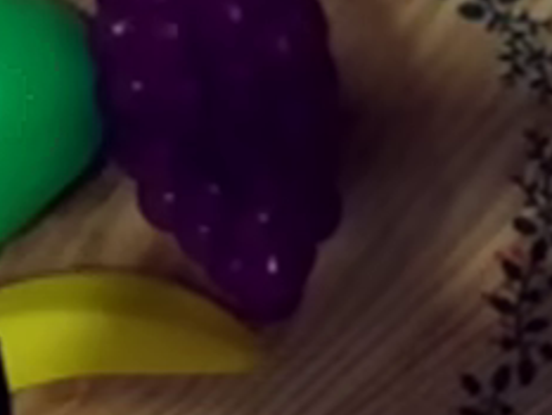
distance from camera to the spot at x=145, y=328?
~27.6 cm

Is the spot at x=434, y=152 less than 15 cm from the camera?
No

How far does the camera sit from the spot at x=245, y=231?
~25.5 cm

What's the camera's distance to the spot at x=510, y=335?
~27.9 cm

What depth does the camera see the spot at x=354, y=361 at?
~30.0 cm

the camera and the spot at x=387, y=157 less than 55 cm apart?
Yes

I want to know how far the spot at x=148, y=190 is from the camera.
~25.3 cm

